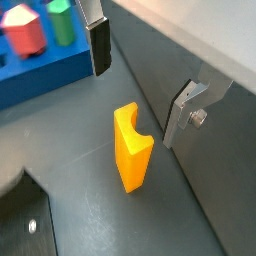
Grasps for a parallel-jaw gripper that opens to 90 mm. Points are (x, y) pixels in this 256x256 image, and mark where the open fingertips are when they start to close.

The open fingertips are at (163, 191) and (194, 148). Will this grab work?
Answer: No

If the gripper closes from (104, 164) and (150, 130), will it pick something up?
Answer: Yes

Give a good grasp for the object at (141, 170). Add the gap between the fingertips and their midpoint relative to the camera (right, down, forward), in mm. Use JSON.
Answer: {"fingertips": [[105, 157], [149, 131]], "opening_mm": 64, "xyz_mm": [4, 15, 200]}

